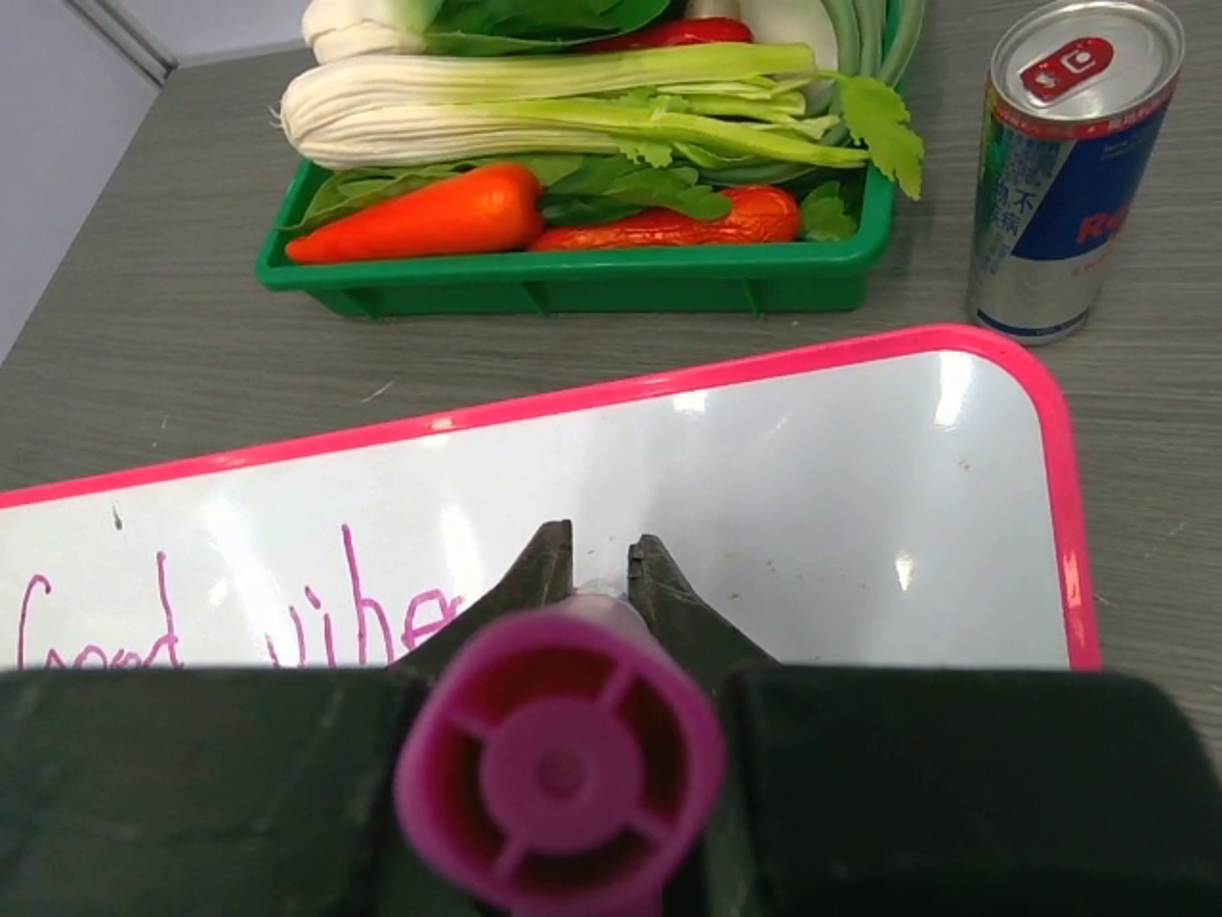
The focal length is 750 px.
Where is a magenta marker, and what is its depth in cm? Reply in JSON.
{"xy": [617, 730], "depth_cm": 4.3}
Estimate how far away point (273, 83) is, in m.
0.659
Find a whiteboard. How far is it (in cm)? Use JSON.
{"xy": [867, 497], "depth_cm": 16.8}
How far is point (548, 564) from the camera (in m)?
0.121
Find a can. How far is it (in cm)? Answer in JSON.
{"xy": [1083, 75], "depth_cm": 22.4}
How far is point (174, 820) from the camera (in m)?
0.030
